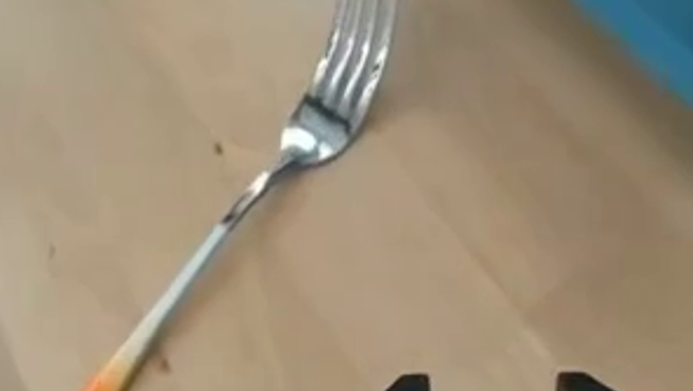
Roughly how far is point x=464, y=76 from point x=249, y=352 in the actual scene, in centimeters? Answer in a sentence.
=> The segment joining point x=464, y=76 and point x=249, y=352 has a length of 10.8 cm.
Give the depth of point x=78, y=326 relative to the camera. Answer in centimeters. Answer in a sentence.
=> The distance between the lens and point x=78, y=326 is 26.0 cm.
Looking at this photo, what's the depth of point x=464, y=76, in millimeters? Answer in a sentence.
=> Looking through the camera, point x=464, y=76 is about 243 mm away.
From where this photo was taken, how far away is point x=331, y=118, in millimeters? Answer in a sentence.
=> The distance between the lens and point x=331, y=118 is 250 mm.
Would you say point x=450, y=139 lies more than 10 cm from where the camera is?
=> Yep
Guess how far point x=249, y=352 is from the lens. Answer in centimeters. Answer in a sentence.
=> In this image, the depth of point x=249, y=352 is roughly 22.9 cm.
